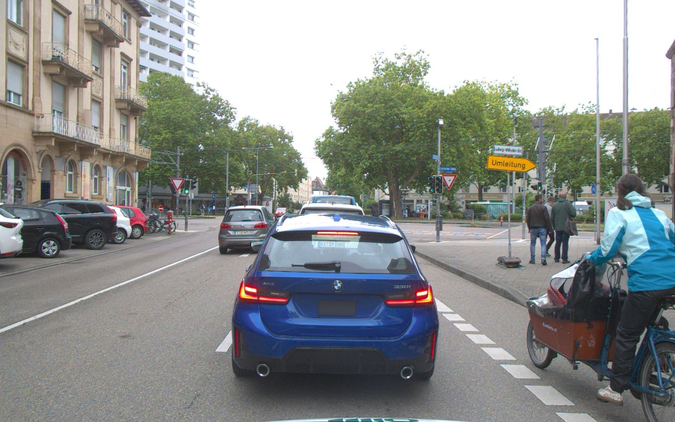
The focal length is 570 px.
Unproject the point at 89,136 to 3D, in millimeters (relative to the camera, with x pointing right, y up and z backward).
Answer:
(-15032, 3992, -33592)

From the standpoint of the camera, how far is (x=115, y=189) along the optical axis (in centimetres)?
3860

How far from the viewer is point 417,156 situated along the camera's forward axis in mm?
70251

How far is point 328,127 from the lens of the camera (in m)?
76.4

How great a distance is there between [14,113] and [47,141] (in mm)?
2356

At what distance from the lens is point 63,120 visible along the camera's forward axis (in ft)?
103

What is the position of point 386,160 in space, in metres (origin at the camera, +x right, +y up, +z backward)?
(5.87, 6.02, -76.41)

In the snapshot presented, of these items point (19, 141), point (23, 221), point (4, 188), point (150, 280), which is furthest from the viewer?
point (4, 188)

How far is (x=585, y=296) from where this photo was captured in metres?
4.55

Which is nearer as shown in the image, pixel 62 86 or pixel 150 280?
pixel 150 280

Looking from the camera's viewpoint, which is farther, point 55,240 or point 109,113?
point 109,113

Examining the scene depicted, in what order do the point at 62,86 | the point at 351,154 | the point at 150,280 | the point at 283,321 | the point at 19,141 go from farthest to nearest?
the point at 351,154 → the point at 62,86 → the point at 19,141 → the point at 150,280 → the point at 283,321

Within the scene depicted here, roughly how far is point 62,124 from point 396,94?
47.9m

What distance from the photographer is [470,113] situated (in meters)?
71.3

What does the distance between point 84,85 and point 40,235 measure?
17979 mm

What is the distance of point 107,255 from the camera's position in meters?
19.4

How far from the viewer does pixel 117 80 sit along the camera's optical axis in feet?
128

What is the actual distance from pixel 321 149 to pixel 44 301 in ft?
208

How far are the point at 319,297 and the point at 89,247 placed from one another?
1825cm

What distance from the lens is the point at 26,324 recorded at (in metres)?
7.68

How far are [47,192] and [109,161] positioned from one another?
25.6 feet

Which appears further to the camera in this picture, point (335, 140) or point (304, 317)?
point (335, 140)

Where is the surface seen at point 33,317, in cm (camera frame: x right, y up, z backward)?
(-439, -149, -807)
